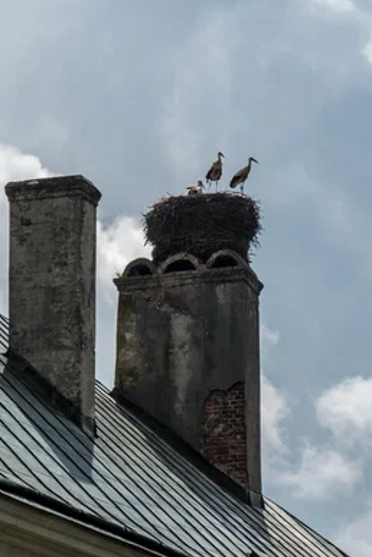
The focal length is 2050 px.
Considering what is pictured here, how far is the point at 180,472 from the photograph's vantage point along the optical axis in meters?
23.9

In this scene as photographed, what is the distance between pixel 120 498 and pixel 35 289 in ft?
14.6

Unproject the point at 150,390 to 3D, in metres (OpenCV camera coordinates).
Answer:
(-0.48, 1.51, 27.69)

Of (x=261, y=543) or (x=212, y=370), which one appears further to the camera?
(x=212, y=370)

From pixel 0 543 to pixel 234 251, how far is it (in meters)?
13.4

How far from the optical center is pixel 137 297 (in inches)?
1123

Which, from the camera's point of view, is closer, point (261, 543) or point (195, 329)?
point (261, 543)

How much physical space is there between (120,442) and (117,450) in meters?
0.72

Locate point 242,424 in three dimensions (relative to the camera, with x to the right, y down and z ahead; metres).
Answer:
(0.76, 1.94, 27.22)

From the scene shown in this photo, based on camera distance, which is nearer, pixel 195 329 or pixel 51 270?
pixel 51 270

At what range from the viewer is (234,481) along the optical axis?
26.1 m

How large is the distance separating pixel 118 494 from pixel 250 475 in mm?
7495

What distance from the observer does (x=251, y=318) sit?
93.6ft

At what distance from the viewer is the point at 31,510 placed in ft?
52.2

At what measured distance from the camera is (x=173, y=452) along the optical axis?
999 inches

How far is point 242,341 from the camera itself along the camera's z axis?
27.9 m

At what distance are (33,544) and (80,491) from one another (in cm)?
176

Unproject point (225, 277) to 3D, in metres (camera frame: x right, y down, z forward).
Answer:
(0.55, -0.01, 28.36)

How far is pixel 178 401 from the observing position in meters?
27.5

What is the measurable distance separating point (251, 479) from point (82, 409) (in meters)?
5.44

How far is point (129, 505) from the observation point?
19.1m
